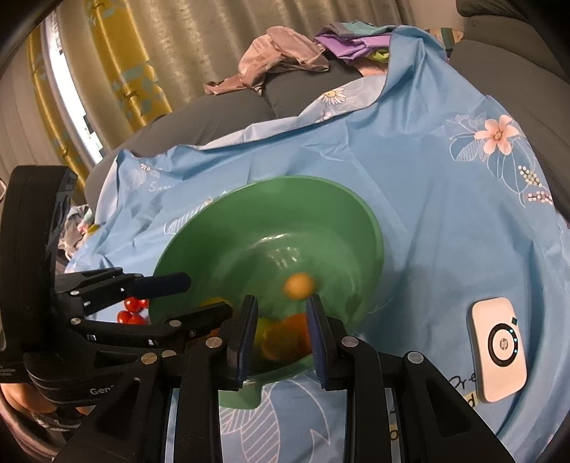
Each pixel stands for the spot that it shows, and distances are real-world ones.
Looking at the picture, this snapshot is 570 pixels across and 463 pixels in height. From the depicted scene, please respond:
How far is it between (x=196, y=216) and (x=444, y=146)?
0.480 meters

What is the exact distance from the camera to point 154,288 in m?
0.155

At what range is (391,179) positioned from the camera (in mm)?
311

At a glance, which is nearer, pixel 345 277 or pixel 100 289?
pixel 100 289

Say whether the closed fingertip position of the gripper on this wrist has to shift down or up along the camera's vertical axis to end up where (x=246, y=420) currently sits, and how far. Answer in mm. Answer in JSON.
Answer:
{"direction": "down", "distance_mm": 112}

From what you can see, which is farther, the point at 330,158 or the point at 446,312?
the point at 330,158

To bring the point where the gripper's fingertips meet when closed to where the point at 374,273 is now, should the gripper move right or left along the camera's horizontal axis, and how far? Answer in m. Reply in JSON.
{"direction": "right", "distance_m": 0.053}

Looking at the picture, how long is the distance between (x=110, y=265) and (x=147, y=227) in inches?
4.89

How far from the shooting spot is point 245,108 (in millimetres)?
514

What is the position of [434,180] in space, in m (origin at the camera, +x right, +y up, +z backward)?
(0.244, 0.104, -0.286)

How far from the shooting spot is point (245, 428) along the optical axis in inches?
5.26

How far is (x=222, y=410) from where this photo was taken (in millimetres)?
148

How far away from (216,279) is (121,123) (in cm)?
114.1

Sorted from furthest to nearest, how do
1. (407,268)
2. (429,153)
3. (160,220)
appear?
(160,220), (429,153), (407,268)

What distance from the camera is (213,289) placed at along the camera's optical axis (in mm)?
240

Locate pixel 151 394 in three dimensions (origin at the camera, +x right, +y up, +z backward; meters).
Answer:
(-0.041, -0.046, -0.046)

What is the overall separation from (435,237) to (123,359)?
296mm

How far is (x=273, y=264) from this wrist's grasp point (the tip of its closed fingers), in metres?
0.119

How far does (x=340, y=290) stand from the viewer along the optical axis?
201 millimetres

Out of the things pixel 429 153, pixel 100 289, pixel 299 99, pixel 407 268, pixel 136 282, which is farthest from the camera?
pixel 299 99

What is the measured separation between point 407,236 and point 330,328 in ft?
0.631

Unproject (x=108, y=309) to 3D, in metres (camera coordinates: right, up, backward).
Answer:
(-0.318, -0.118, -0.291)

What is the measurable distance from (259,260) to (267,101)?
48.6 centimetres

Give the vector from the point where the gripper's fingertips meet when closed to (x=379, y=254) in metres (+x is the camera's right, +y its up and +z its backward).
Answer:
(0.060, 0.030, -0.001)

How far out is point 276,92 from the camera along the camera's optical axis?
1.619 ft

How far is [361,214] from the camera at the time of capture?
0.170 m

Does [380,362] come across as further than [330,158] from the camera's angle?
No
